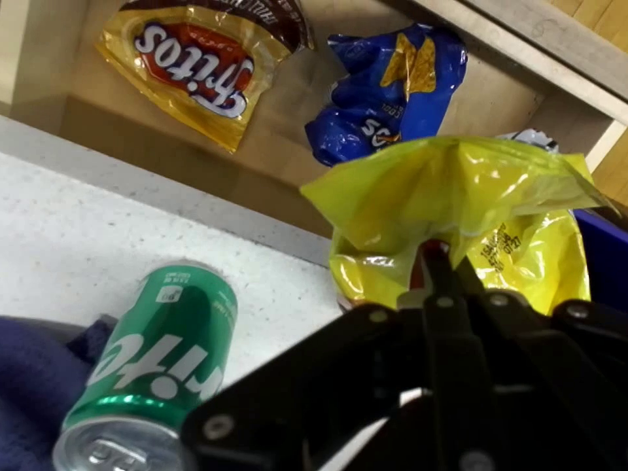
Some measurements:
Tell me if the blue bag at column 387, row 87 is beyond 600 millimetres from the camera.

No

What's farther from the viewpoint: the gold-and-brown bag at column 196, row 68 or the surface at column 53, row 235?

gold-and-brown bag at column 196, row 68

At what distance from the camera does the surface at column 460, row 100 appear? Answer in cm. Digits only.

37.0

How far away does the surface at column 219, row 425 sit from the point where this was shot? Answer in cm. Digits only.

8.9

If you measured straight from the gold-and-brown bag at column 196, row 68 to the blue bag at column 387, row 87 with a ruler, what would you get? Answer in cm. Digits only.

13.3

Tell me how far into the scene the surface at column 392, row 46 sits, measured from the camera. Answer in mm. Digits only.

308

